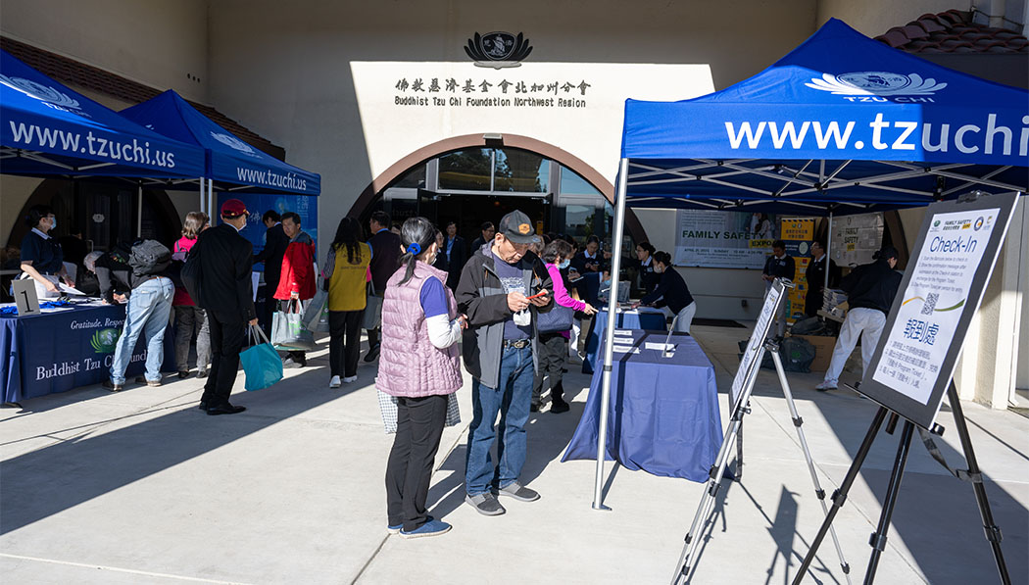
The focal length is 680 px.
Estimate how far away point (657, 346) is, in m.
5.26
